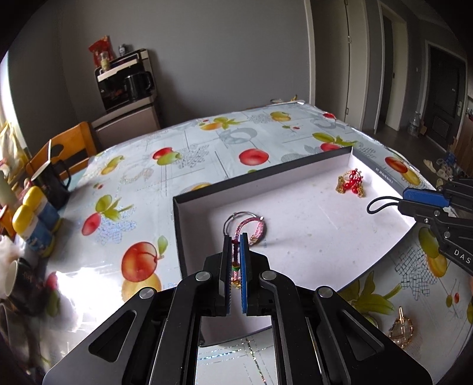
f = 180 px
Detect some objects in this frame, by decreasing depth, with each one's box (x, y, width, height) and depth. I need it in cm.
black mug: [124, 71, 30, 30]; 86.9 cm
black coffee machine: [95, 49, 60, 64]; 80.8 cm
red bead jewelry: [336, 169, 28, 28]; 22.8 cm
white shallow box: [174, 147, 241, 198]; 19.3 cm

